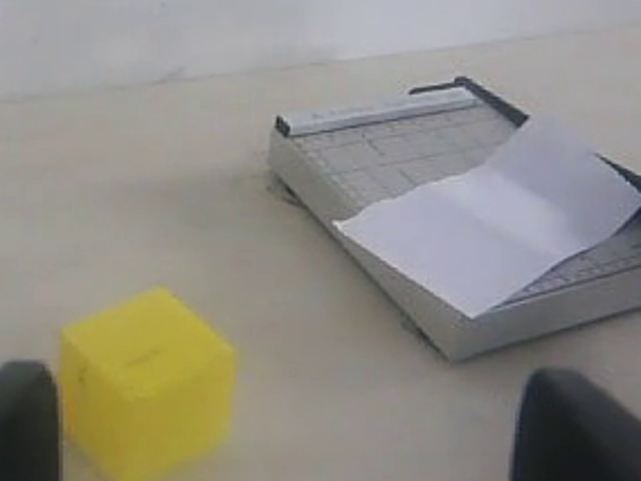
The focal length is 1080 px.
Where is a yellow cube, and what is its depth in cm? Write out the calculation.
Pixel: (145, 380)
Edge pixels: (107, 311), (188, 461)
Apparent span = √((188 − 107)² + (461 − 311)²) = 170 px
Real span ≈ 8.3 cm
Depth = focal length × real span ÷ apparent span = 1080 × 8.3 ÷ 170 = 52.7 cm
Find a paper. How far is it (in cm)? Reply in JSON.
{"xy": [475, 234], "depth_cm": 66.3}
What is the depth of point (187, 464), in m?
0.532
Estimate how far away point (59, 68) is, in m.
0.815
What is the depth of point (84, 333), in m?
0.514
